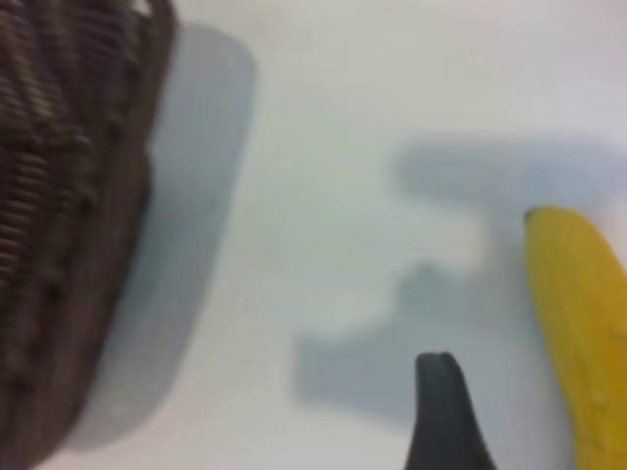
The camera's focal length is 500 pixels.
Is point (262, 17) nearer to the camera than point (461, 274), or the other way round? Reply in plain English. In the comparison between point (461, 274) and point (262, 17), the closer to the camera is point (461, 274).
Is point (196, 169) nearer to the camera than point (435, 25), or the other way round? Reply in plain English. In the comparison between point (435, 25) and point (196, 169), the closer to the camera is point (196, 169).
Is point (371, 363) nearer to the camera than point (364, 199), or the other way round? Reply in plain English. In the comparison between point (364, 199) and point (371, 363), the closer to the camera is point (371, 363).
Point (364, 199) is how far from point (262, 17)? Reply in plain English. Measured in 3D, the distance from point (262, 17) to point (364, 199) is 16.0 cm.
How much distance lies between point (196, 169) and point (166, 243), point to point? Reply in plain English. As the crow flies, point (196, 169) to point (166, 243) is 4.9 cm.
what is distance of point (166, 243) to the camera
Reply in plain English. The estimated depth of point (166, 243) from the camera is 27.1 cm.
